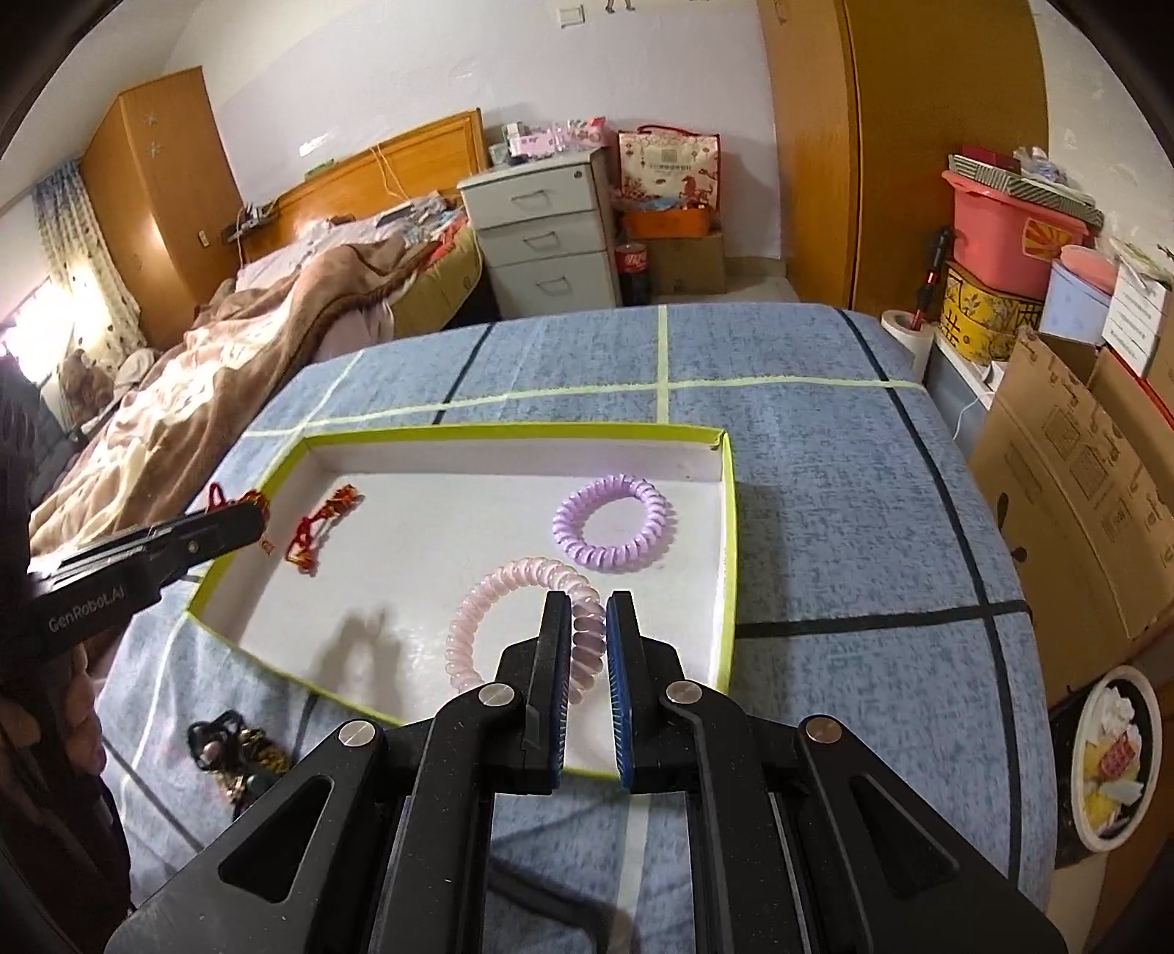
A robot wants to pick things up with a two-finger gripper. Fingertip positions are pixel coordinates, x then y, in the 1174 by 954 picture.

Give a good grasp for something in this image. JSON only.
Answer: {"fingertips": [[286, 580], [360, 478]]}

